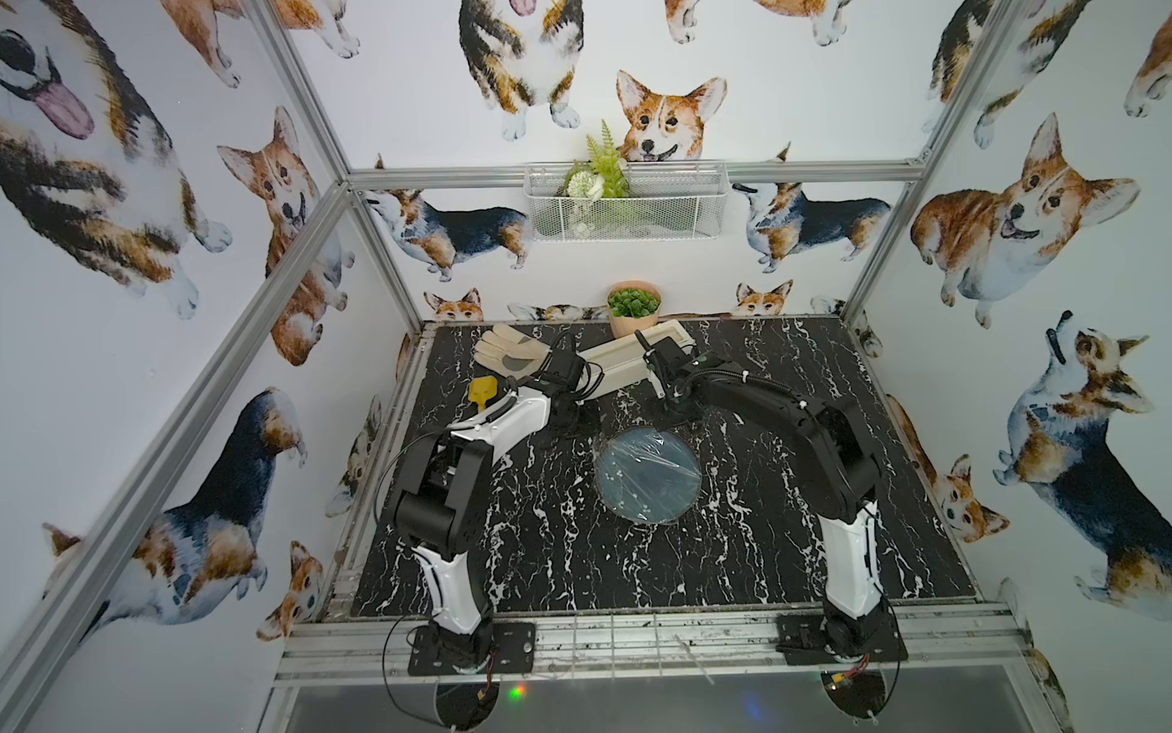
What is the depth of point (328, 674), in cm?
73.8
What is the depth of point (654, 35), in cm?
78.2
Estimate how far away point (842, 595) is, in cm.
64.8
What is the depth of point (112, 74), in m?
0.510
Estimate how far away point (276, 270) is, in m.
0.741
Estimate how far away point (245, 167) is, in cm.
69.7
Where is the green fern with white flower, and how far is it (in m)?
(599, 174), 0.835 m
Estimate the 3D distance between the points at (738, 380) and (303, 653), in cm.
84.6
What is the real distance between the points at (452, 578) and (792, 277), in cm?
103.0
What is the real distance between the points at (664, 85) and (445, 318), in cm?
80.1
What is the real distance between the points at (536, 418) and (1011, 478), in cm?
81.1
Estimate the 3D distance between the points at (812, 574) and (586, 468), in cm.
46.9
